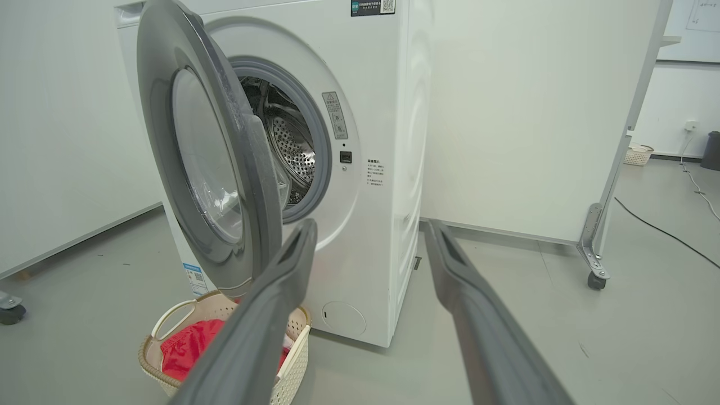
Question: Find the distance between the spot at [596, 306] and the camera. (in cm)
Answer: 78.3 cm

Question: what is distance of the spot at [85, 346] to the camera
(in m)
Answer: 0.651 m

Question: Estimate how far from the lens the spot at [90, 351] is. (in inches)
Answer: 25.2 in

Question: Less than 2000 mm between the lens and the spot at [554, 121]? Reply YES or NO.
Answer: YES

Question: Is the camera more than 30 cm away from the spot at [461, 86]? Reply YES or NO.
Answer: YES

